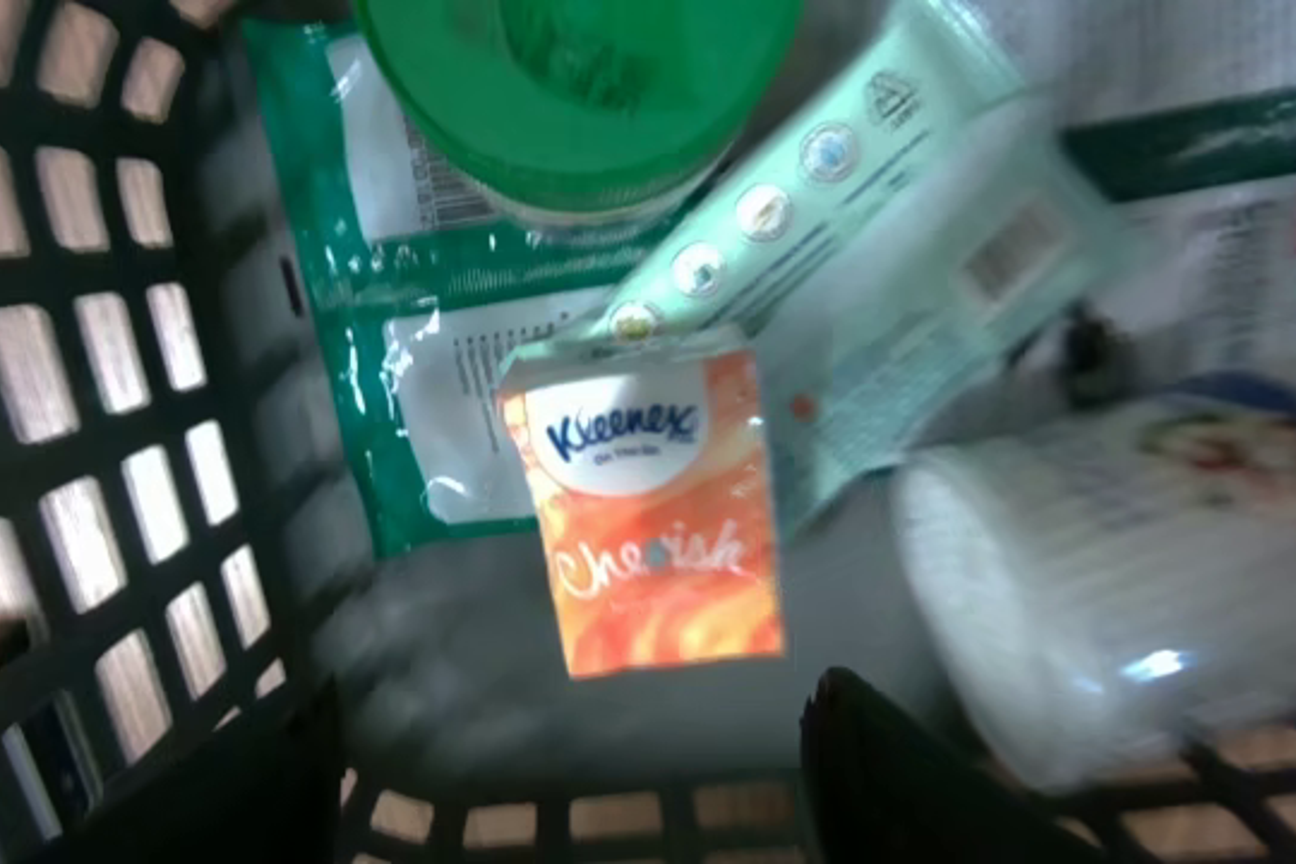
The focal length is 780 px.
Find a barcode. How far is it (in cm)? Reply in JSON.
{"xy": [1014, 255], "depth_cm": 17.8}
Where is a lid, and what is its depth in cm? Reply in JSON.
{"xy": [582, 97], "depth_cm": 10.9}
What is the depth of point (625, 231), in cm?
19.1
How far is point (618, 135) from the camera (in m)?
0.110
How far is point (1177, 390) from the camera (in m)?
0.197
